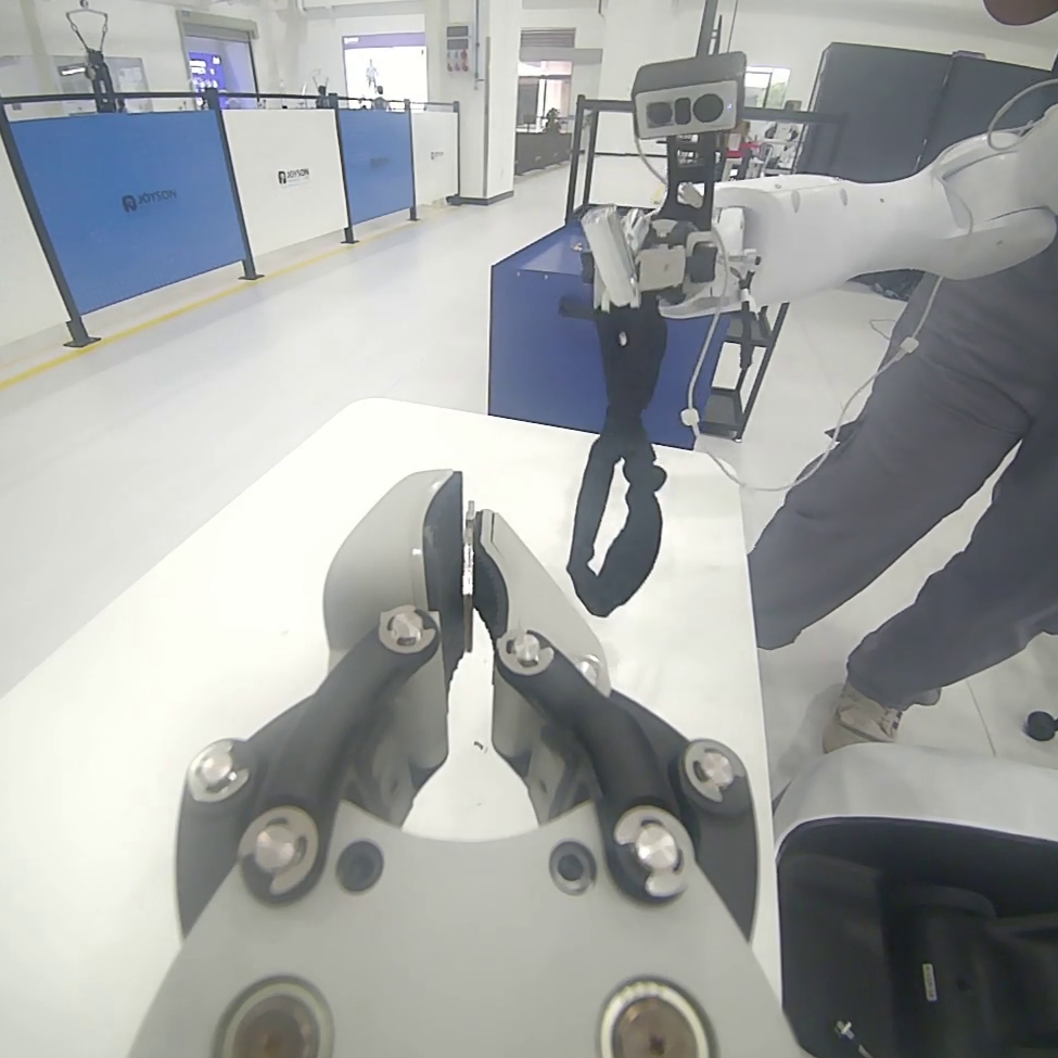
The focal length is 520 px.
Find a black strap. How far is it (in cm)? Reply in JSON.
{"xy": [628, 333], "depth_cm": 30.0}
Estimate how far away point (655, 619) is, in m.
0.49
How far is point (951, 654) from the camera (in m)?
0.82
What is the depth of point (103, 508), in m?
1.65
